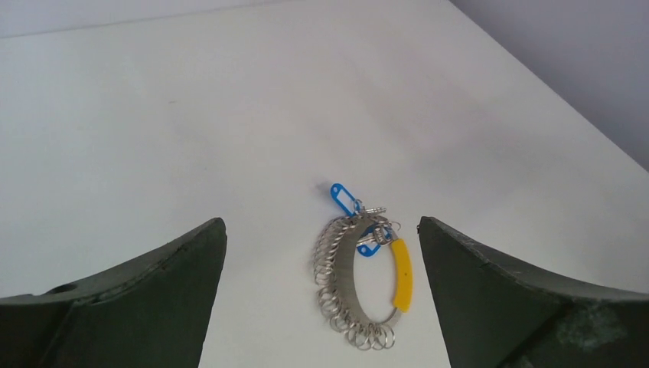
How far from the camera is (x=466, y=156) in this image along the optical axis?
497mm

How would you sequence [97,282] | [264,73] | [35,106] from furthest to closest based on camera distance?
[264,73] > [35,106] > [97,282]

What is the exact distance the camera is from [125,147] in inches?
15.14

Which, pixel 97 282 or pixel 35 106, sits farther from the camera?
pixel 35 106

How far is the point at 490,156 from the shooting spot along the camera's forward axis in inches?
19.94

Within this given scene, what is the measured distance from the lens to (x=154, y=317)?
0.086 metres

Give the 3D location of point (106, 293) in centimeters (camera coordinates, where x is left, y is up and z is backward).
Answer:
(4.6, -2.2, -6.9)

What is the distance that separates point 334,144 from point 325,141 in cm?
1.2

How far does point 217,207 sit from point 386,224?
198mm

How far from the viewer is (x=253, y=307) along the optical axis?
0.320m

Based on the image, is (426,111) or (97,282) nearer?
(97,282)

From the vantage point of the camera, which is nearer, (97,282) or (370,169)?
(97,282)

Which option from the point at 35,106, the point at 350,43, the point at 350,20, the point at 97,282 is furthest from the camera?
the point at 350,20

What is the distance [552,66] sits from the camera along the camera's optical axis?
677 millimetres

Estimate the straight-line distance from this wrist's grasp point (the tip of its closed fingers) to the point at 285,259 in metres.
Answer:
0.216

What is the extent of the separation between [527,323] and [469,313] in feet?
0.097

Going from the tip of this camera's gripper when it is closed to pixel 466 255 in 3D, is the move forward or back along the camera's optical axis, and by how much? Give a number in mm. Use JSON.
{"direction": "back", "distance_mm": 49}

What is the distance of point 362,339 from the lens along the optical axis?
0.324 meters

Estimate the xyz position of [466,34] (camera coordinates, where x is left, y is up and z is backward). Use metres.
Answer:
(-0.297, 0.323, -0.698)

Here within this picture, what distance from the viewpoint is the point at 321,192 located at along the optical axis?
1.338ft

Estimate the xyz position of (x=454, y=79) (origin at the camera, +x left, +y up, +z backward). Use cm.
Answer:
(-23.3, 19.5, -59.9)

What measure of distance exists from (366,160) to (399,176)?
0.159 ft

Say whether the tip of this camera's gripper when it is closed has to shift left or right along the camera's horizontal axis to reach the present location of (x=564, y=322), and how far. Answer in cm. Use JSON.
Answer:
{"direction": "right", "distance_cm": 4.5}

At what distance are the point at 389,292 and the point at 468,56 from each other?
52.3 centimetres

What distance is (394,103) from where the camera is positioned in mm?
527

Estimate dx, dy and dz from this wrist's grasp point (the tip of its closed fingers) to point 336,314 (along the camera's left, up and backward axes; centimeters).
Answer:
(-1.1, -11.1, -18.2)

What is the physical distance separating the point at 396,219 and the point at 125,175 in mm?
318
